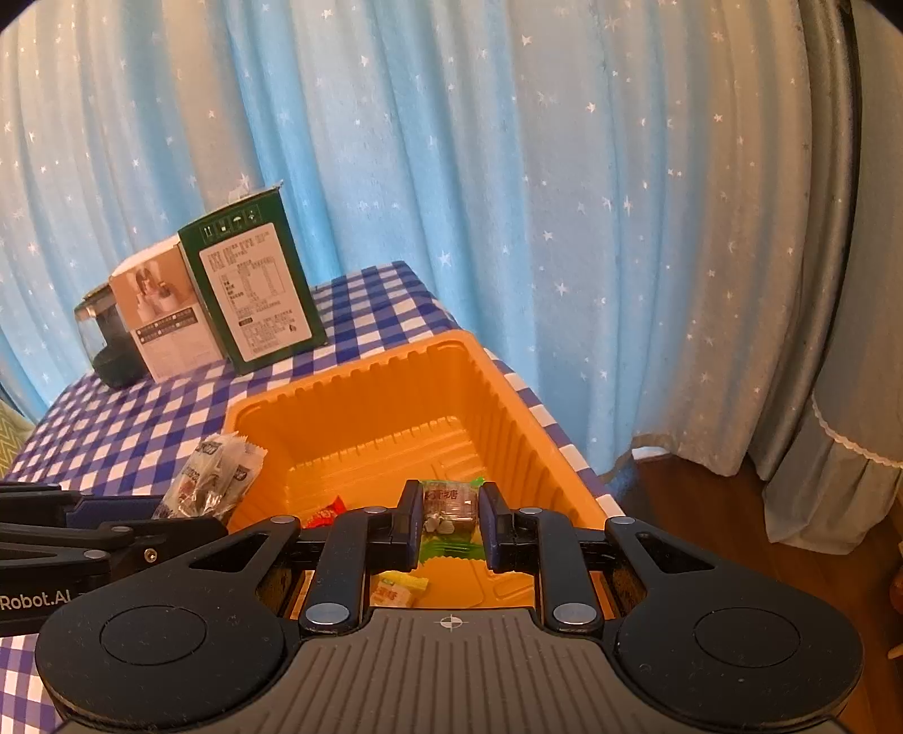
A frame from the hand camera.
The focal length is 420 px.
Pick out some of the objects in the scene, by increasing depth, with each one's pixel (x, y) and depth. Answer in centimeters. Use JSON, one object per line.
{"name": "orange plastic bin", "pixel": [438, 407], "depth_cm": 35.3}
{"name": "green box", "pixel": [241, 257], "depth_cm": 41.4}
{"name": "blue checkered tablecloth", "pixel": [96, 438], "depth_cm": 43.3}
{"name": "white and brown box", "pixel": [157, 301], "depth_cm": 47.2}
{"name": "dark glass jar", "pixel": [113, 353], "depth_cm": 51.6}
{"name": "blue star curtain", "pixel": [609, 195], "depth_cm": 66.3}

